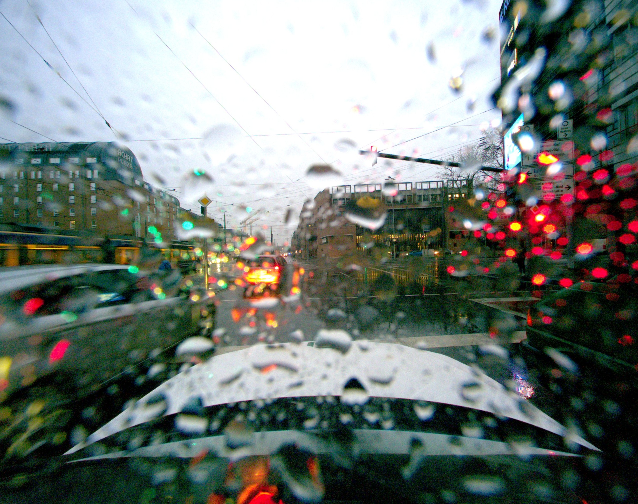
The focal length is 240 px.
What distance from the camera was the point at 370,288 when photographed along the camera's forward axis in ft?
32.5

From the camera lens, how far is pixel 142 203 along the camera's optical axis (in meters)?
62.4

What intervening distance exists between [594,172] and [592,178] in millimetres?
572

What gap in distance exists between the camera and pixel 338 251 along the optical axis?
6682cm

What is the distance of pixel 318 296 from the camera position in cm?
826

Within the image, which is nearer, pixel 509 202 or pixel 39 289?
pixel 39 289

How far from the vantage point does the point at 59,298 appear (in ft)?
7.67

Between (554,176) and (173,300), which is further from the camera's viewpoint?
(554,176)

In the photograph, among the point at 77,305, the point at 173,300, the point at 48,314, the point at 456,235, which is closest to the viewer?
the point at 48,314

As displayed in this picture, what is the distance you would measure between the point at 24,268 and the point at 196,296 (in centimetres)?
215

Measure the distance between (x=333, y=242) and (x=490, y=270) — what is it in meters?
54.1

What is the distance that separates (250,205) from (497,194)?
1303 centimetres

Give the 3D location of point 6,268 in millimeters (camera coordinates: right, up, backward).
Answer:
(-2492, -141, -1877)

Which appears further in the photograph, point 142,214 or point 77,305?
point 142,214

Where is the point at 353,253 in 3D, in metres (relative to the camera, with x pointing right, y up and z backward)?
(8.25, -0.66, -66.39)

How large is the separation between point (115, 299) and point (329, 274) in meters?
66.3

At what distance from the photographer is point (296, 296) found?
318 inches

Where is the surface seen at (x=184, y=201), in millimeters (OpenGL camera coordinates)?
(-5976, 2084, -10290)

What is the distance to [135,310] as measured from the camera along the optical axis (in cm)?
278

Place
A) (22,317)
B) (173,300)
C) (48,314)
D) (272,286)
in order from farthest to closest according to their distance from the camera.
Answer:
(272,286)
(173,300)
(48,314)
(22,317)

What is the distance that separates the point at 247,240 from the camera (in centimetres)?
956

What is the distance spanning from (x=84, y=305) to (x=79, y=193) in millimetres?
73007

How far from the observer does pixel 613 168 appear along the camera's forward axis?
1049cm
